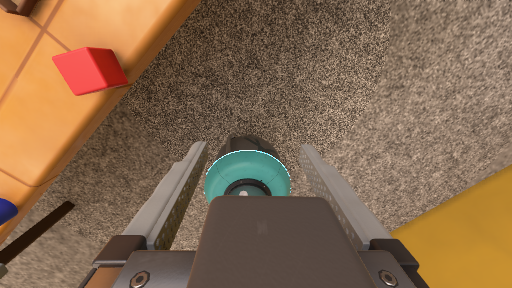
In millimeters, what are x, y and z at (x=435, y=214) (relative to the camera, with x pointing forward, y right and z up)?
(1299, 1227, -482)

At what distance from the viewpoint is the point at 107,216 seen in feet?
4.156

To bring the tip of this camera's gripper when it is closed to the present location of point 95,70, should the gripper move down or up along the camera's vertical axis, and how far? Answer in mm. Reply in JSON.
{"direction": "up", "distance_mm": 81}

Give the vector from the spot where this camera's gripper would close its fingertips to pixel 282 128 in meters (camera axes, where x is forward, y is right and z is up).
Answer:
(0.891, 0.149, 0.093)

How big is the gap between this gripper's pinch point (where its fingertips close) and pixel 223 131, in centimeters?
90.8

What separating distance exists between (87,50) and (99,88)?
36 millimetres

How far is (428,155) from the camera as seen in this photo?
1.161m

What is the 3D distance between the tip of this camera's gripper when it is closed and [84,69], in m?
0.190

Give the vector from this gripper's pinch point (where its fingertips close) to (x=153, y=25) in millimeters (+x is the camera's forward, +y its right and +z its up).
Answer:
(44, -113, 139)

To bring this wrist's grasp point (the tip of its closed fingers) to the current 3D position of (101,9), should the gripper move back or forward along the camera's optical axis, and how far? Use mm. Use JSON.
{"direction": "forward", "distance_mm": 36}

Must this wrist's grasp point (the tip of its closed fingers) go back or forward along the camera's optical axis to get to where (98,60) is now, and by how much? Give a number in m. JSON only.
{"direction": "forward", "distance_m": 0.025}

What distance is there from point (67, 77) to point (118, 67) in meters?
0.047

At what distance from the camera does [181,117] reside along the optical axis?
3.333ft

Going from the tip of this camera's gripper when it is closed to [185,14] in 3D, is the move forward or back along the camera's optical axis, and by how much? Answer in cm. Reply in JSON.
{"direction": "forward", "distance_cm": 6.5}

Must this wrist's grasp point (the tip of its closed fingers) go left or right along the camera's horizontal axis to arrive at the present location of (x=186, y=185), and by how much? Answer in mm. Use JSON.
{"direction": "left", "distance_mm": 38}

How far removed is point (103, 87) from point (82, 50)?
3.6 cm

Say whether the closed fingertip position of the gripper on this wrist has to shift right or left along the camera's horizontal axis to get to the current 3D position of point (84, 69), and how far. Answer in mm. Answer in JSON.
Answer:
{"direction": "left", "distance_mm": 171}

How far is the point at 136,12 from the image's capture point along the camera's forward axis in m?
0.206

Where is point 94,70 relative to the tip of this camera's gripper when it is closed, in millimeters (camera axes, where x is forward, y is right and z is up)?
(23, -161, 81)

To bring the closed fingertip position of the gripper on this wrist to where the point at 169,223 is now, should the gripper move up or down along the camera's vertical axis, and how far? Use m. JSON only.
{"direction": "down", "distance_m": 0.029}
